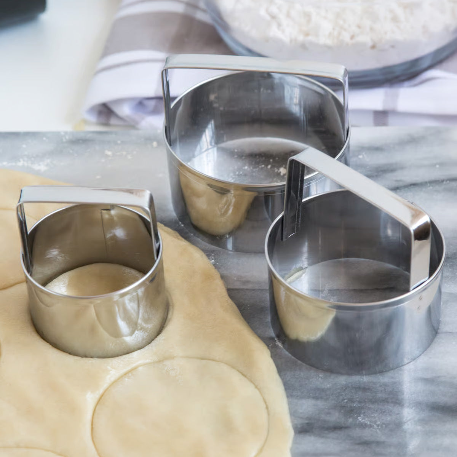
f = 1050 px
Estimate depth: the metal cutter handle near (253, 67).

Estimated at 48.3cm.

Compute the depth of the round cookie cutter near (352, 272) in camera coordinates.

It's 48.1cm away.

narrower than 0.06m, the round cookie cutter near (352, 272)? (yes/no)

no

